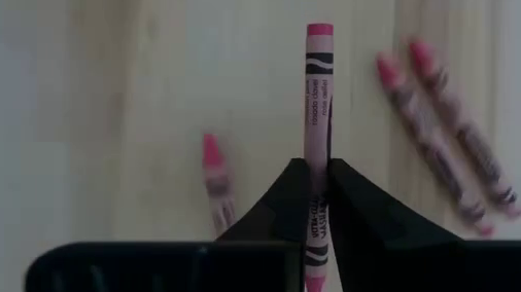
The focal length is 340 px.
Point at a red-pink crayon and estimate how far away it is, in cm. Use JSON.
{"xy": [431, 71], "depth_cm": 14.5}
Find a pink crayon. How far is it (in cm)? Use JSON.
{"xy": [218, 184], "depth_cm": 13.0}
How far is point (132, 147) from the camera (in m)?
0.13
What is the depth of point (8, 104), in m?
0.12
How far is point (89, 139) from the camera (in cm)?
12.4
